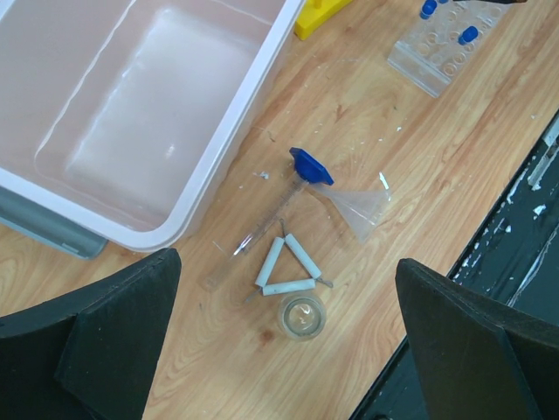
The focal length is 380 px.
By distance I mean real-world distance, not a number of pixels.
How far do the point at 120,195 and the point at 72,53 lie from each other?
0.146 metres

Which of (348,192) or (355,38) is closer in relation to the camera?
(348,192)

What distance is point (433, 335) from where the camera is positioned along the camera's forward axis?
0.108 metres

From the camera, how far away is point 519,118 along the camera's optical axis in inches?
17.30

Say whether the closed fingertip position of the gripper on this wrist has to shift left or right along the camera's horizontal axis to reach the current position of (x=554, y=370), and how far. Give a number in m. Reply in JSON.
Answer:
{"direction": "right", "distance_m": 0.041}

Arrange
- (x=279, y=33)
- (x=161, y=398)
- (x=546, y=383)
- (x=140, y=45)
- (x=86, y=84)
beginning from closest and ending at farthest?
(x=546, y=383), (x=279, y=33), (x=161, y=398), (x=86, y=84), (x=140, y=45)

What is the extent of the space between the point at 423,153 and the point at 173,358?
0.351 metres

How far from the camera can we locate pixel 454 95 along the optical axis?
445mm

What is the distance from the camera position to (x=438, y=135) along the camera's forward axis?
434 mm

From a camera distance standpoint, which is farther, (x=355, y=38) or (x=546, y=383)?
(x=355, y=38)

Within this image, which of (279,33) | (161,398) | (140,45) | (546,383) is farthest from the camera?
(140,45)

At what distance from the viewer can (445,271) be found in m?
0.403

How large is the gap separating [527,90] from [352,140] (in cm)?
22.7

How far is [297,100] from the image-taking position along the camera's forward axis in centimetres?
44.2

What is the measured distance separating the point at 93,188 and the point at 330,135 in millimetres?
269

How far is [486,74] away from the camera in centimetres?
45.0

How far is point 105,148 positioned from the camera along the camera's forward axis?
1.392 ft

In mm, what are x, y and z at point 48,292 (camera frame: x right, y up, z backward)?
(-242, -87, -397)

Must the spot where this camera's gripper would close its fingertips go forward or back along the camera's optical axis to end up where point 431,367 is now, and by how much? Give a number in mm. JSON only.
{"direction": "back", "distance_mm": 40}

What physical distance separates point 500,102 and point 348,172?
0.207 metres

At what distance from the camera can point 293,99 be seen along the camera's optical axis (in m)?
0.442

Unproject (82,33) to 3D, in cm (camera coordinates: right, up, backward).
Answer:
(-19.4, 17.3, -37.4)

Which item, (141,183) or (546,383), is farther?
(141,183)

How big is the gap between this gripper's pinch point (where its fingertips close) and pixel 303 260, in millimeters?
251

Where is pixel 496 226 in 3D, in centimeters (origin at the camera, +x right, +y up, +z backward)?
(24.2, -1.8, -41.3)

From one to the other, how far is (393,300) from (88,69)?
1.325 ft

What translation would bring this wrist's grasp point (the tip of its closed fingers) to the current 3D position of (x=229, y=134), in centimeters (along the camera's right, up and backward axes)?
(-4.0, 7.6, -13.1)
